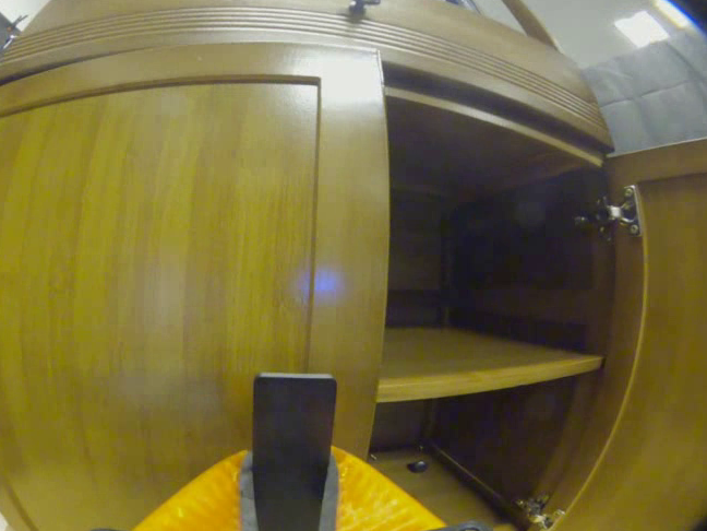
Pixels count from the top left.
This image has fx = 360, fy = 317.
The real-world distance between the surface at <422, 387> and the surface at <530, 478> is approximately 28.2 cm.
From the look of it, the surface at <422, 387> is 20.2 cm from the camera.
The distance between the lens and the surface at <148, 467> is 13.9 cm.
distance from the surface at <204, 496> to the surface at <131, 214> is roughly 15.2 cm
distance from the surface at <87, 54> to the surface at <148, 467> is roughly 30.1 cm
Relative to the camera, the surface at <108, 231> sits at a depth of 14.5 cm.
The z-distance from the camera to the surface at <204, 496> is 9.2 cm.
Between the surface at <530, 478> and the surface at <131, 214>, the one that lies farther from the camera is the surface at <530, 478>.
